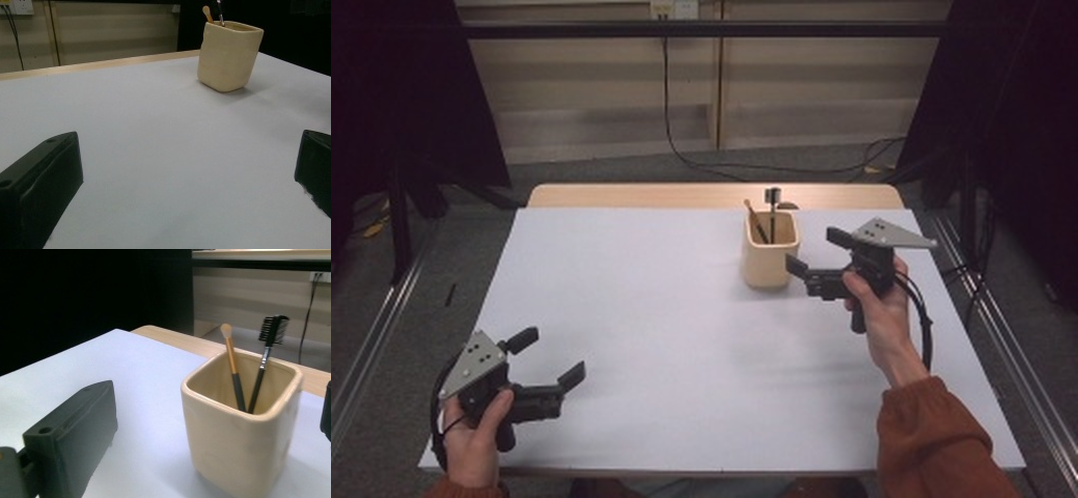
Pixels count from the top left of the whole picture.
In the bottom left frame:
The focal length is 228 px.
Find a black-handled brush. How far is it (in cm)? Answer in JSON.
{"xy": [266, 354], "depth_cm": 20.6}
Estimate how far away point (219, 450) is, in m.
0.184
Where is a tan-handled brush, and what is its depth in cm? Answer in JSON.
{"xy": [230, 361], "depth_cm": 22.0}
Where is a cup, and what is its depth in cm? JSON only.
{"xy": [242, 427], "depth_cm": 15.5}
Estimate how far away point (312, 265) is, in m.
0.857
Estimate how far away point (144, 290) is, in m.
1.383
